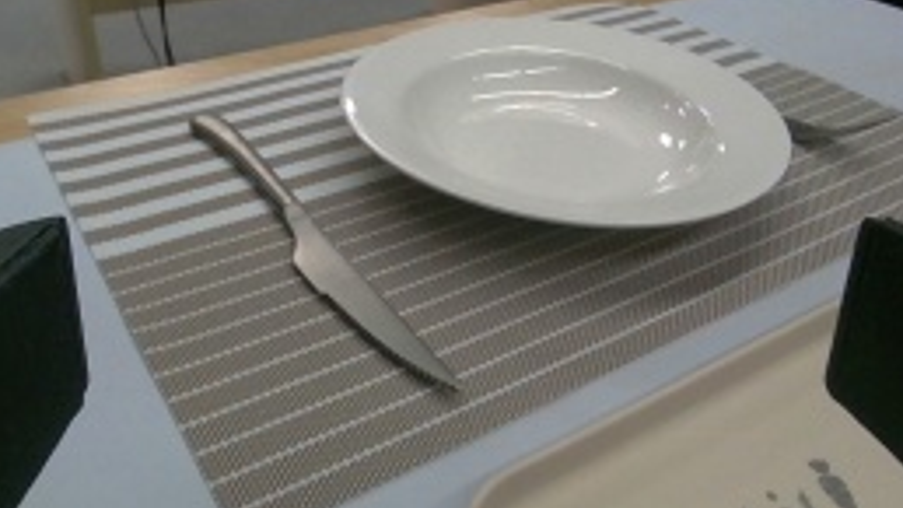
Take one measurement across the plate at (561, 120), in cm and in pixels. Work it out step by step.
Physical span ≈ 20.7 cm
Opposite edges: (344, 84), (786, 158)
Apparent span = sqrt((786 - 344)^2 + (158 - 84)^2) = 448 px
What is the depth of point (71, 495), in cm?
22.8
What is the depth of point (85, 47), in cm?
160.6
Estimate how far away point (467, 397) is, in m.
0.264
